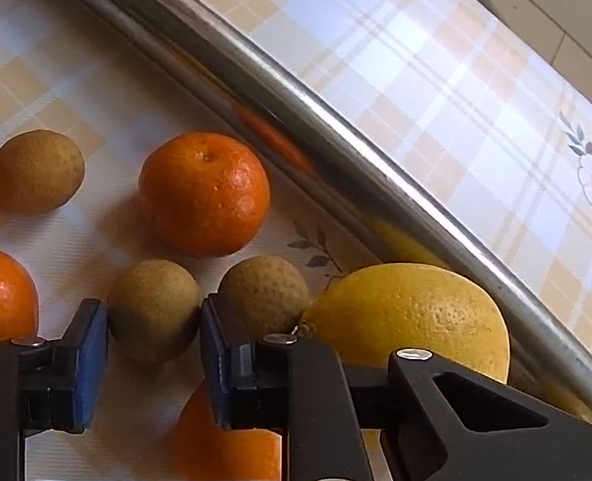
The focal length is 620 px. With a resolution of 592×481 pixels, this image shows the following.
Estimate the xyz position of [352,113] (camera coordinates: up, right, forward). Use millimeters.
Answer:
(51, 24, 248)

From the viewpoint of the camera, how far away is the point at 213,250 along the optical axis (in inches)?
7.27

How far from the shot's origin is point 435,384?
0.091 m

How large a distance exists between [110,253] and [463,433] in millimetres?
141

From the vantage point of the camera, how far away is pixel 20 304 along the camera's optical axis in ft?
0.477

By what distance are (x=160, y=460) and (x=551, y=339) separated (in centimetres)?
13.5

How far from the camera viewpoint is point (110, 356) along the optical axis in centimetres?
17.6

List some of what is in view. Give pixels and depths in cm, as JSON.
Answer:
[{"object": "yellow lemon", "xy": [415, 319], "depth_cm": 16.0}]

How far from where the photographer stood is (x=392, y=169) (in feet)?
0.667

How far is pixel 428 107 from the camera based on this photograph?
0.266 m

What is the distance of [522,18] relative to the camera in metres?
1.178

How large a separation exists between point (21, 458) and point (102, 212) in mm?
137

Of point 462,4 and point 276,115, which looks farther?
point 462,4

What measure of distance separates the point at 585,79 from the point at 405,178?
3.917 ft

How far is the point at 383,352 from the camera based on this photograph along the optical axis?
16.0 centimetres

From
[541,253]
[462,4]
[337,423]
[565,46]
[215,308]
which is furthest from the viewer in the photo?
[565,46]

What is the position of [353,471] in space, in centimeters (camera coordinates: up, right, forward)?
(-2.6, 0.8, 6.8)

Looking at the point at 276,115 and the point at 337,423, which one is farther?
the point at 276,115
